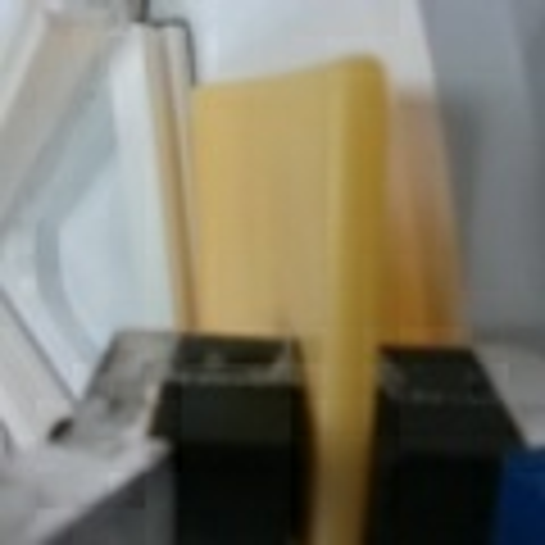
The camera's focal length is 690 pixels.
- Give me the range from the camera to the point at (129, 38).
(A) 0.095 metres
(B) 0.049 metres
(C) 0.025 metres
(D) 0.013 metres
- (A) 0.095 metres
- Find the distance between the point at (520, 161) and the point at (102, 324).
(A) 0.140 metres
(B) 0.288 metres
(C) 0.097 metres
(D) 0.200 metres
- (C) 0.097 metres
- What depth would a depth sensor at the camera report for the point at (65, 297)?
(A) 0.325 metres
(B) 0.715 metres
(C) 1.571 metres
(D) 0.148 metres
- (D) 0.148 metres
